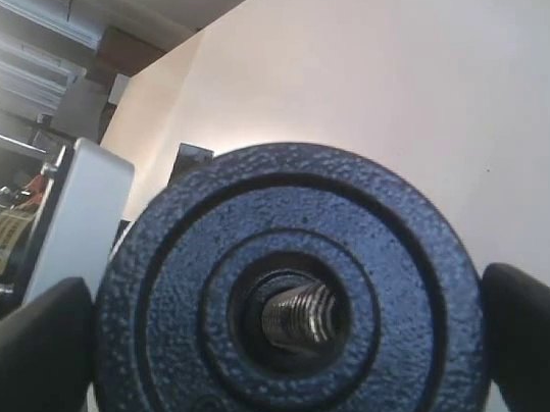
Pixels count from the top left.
Prompt: I'd like the distance from the camera to the black plate at x=179, y=297. I need it in millimeters.
Response: 96mm

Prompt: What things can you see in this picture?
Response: A dark ringed disc with a threaded metal piece in its center hole, dark gripper fingers, a pale tabletop, a silvery-grey panel and some clutter in the background.

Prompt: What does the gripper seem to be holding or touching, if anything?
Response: A round, dark weight-like disc

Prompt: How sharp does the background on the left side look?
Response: Somewhat blurry

Prompt: Could you estimate how far the surface at x=75, y=18 is from the camera, in millimeters?
Response: 3234mm

